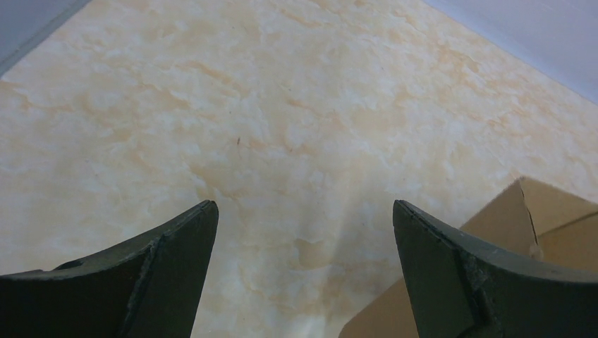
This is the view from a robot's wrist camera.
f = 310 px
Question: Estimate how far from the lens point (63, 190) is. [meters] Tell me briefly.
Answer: Relative to the camera, point (63, 190) sits at a depth of 0.251 meters.

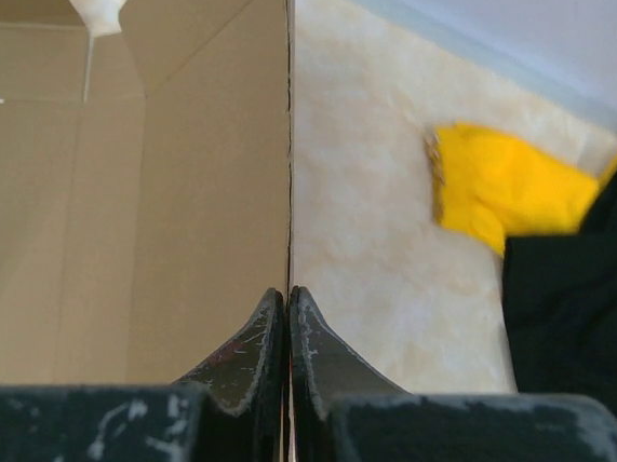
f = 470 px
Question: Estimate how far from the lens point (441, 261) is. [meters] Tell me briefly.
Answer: Relative to the camera, point (441, 261) sits at a depth of 0.372 meters.

